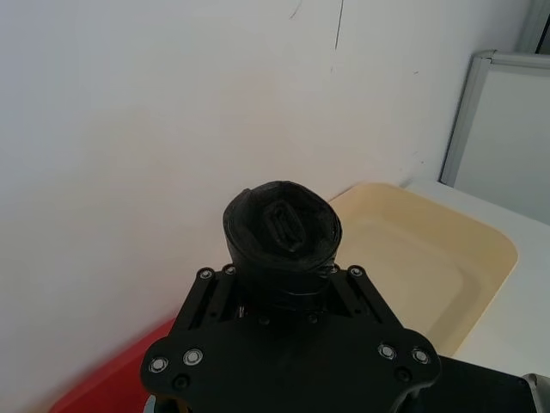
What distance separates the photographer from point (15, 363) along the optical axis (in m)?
0.30

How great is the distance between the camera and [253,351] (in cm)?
10.2

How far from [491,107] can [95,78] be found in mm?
710

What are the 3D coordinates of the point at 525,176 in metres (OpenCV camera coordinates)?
(0.514, -0.064, 0.684)

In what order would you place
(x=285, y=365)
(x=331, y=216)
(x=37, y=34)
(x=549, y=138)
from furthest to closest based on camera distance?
(x=549, y=138)
(x=37, y=34)
(x=331, y=216)
(x=285, y=365)

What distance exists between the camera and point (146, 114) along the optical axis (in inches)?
10.98

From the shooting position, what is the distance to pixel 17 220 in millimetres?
253

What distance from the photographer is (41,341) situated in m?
0.31

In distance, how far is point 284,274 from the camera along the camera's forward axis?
0.383 ft

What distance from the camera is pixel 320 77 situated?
388mm

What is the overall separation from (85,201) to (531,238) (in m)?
0.71

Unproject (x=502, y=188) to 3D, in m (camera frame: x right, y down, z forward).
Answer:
(0.494, -0.043, 0.725)

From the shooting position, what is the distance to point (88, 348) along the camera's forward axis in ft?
1.15

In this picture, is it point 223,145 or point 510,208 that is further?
point 510,208

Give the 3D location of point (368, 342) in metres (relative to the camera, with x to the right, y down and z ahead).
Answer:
(0.030, 0.042, 0.106)

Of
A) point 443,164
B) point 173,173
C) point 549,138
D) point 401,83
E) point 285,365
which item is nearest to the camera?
point 285,365

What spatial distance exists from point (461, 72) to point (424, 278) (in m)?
0.40

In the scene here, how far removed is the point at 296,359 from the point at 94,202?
252mm

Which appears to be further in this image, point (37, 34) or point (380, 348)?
point (37, 34)

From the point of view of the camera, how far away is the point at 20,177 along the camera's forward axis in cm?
24.1

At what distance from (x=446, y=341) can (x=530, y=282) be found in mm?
235

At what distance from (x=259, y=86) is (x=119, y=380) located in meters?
0.35

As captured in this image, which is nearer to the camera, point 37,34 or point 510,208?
point 37,34
